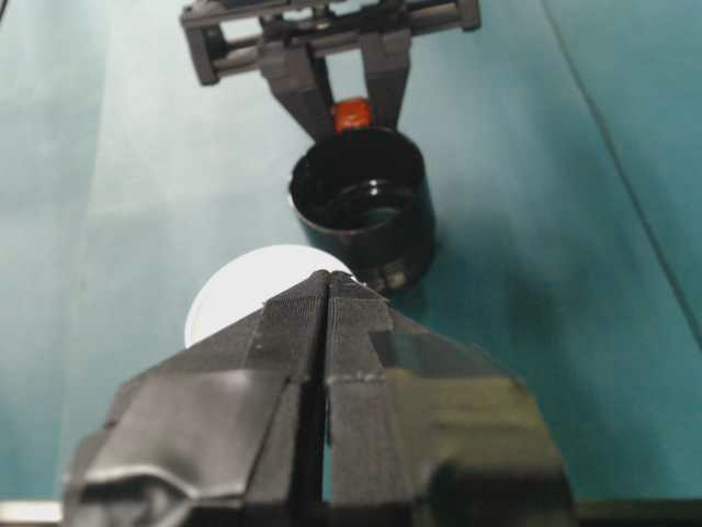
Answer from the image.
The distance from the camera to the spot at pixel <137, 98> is 52.3 cm.
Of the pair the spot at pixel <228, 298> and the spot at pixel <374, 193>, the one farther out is the spot at pixel <374, 193>.
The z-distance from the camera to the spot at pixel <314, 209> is 37.2 cm.
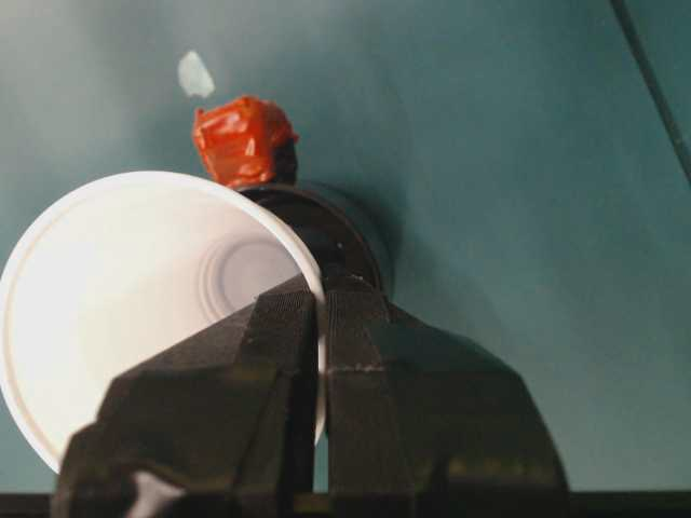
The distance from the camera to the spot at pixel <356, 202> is 26.3 cm.
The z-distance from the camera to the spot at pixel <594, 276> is 25.9 cm.
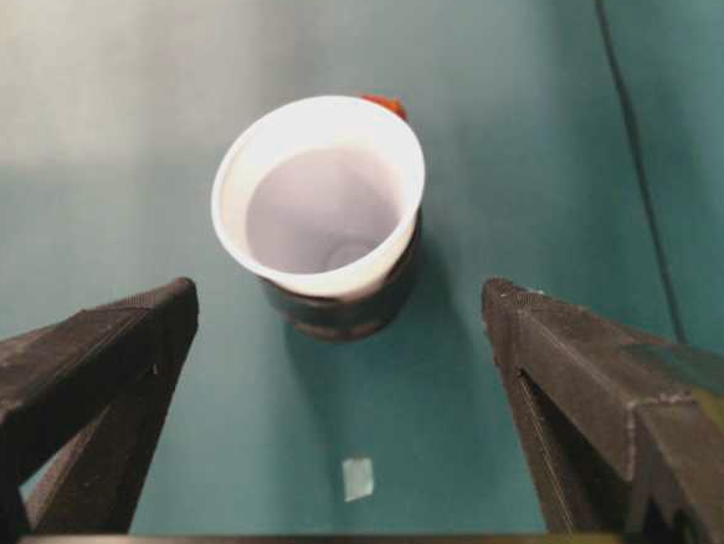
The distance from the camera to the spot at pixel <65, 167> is 39.7 cm.
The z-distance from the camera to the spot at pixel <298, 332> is 35.9 cm.
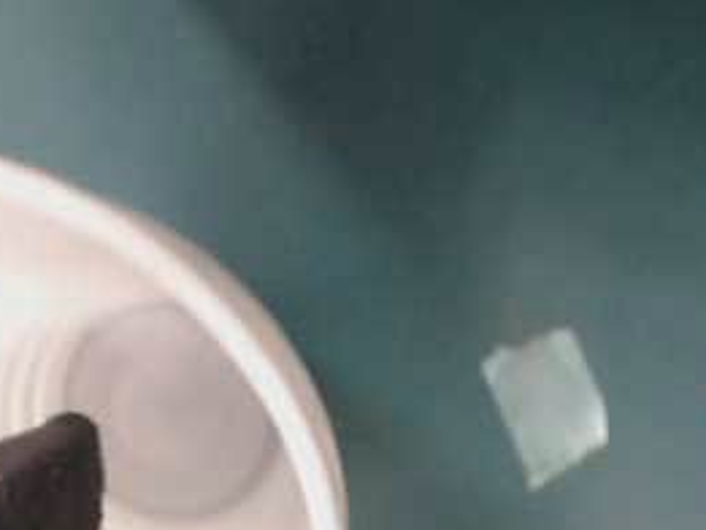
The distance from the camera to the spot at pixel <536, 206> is 20.3 cm.
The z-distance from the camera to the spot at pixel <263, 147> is 20.9 cm.
